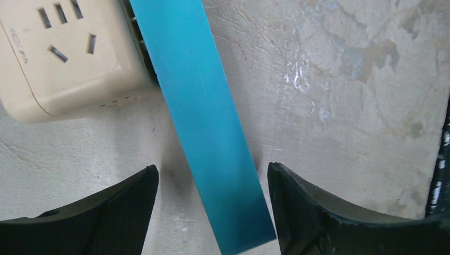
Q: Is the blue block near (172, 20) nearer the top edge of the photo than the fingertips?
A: Yes.
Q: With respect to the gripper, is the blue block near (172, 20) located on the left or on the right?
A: Left.
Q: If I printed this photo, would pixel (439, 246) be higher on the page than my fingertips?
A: No.
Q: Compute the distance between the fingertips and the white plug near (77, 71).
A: 3.6 inches.
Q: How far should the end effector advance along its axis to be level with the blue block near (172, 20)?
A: 0.9 inches.
